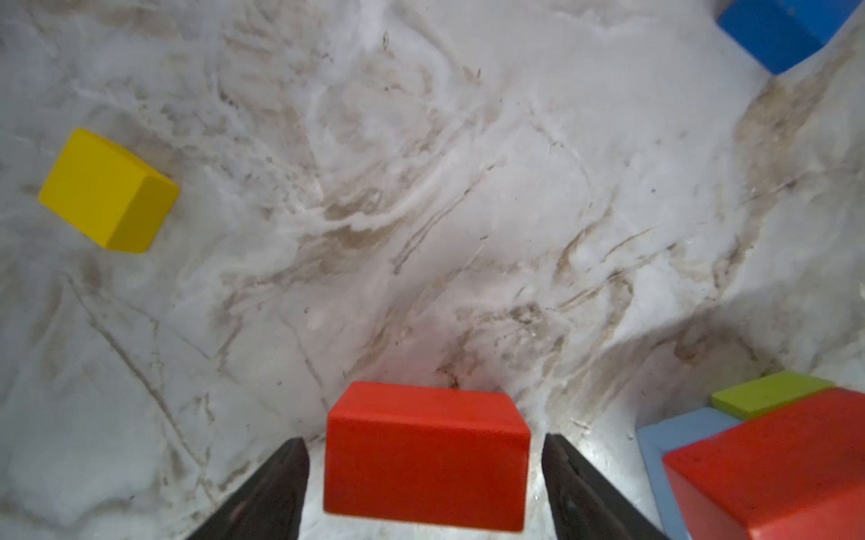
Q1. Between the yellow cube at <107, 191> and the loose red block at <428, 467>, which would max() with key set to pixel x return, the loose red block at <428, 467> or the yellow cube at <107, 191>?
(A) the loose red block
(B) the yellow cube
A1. (A) the loose red block

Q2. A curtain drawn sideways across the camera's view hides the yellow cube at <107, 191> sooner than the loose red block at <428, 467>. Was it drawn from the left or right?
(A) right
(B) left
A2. (B) left

